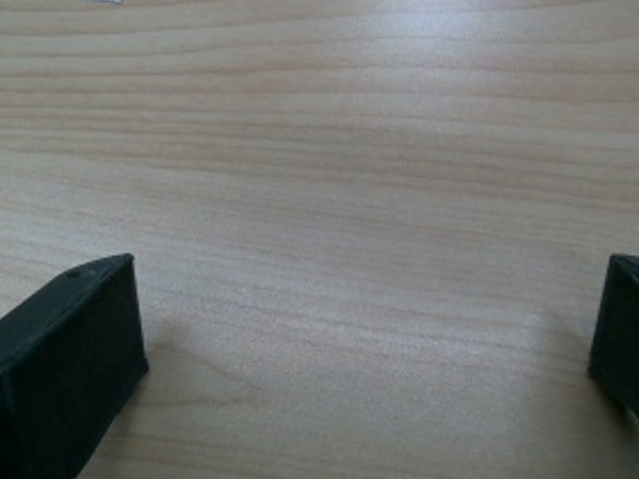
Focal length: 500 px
How far away from the viewer does the spot at (238, 51) sit (centimetres)? Return JSON.
=> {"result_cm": 14.0}
Identify the one closer to the camera: the spot at (564, 10) or the spot at (443, 386). Return JSON.
=> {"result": "spot at (443, 386)"}
I need to know which is nearer the camera, the spot at (459, 17) or the spot at (124, 201). Return JSON.
=> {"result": "spot at (124, 201)"}
Is the spot at (302, 60) out past 20 cm from the camera? Return JSON.
=> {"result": false}
the depth at the spot at (416, 436) (centimetres)? Return JSON.
=> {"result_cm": 9.2}
